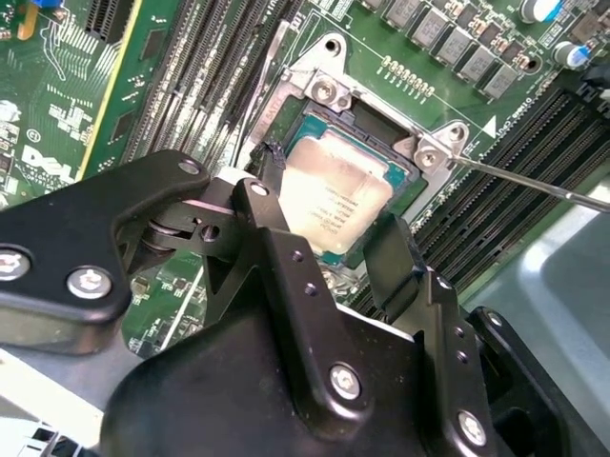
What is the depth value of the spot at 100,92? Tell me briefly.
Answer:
13.9 centimetres, roughly.
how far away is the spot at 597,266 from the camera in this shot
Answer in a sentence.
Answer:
It's roughly 14.2 centimetres from the lens.
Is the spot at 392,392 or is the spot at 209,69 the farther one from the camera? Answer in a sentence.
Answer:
The spot at 209,69, it's more distant.
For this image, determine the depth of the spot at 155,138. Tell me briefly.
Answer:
Close to 14.4 centimetres.
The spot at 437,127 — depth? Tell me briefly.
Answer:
About 14.2 centimetres.
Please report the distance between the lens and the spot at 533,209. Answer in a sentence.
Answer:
It's about 15.7 centimetres away.
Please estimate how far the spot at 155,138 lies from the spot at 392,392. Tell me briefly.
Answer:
Around 12.1 centimetres.
